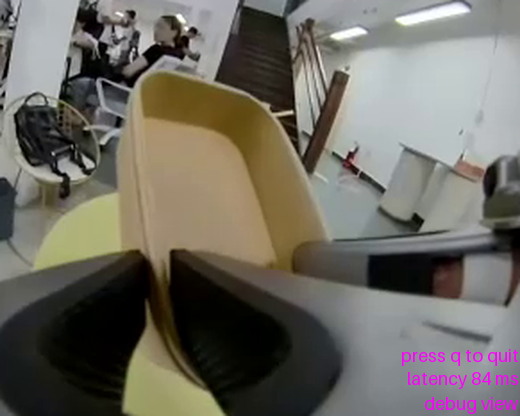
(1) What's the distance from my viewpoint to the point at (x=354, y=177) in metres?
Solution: 4.42 meters.
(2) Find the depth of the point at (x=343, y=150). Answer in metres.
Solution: 5.20 meters.
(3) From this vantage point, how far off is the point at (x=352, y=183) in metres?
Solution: 4.10 meters.
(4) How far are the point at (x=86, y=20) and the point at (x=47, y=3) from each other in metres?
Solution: 1.56 meters.
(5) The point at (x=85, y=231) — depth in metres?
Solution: 0.48 meters.
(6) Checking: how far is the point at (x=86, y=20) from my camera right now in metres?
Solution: 1.85 meters.
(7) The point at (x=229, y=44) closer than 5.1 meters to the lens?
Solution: Yes.
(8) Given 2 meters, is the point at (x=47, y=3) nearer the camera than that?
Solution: Yes.
